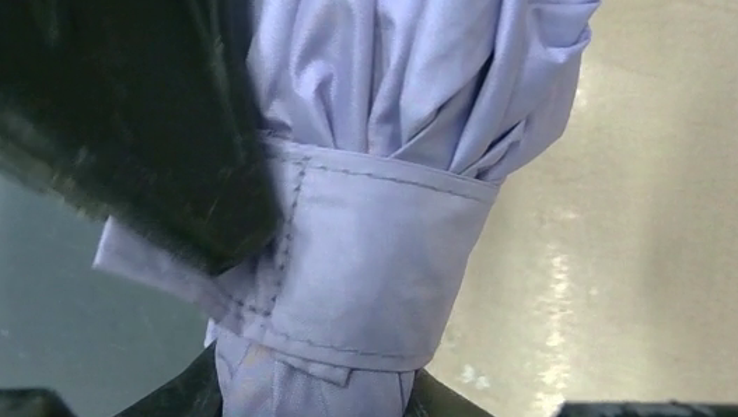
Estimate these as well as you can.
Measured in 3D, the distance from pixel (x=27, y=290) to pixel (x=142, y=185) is 57.2 cm.
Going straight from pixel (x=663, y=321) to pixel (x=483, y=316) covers 7.8 cm.
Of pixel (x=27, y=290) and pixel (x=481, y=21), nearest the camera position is pixel (x=481, y=21).
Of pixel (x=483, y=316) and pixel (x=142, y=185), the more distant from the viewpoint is pixel (x=483, y=316).
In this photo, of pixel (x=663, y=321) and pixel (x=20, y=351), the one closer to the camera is pixel (x=663, y=321).
